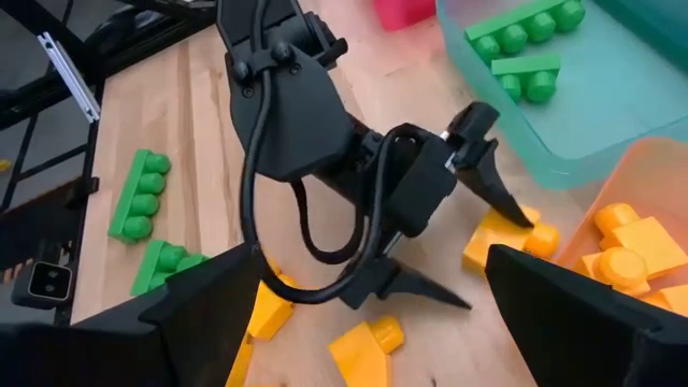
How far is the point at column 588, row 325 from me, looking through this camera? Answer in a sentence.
The photo places the point at column 588, row 325 at a depth of 0.067 metres.

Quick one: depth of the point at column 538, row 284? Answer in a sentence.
Seen from the camera, the point at column 538, row 284 lies at a depth of 0.082 metres.

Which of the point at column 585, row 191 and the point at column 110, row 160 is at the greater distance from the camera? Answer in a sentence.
Of the point at column 585, row 191 and the point at column 110, row 160, the camera is farther from the point at column 110, row 160.

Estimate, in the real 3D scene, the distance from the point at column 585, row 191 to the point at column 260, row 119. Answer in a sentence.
The point at column 260, row 119 lies at a distance from the point at column 585, row 191 of about 0.292 metres.

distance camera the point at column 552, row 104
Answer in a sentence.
Seen from the camera, the point at column 552, row 104 lies at a depth of 0.357 metres.

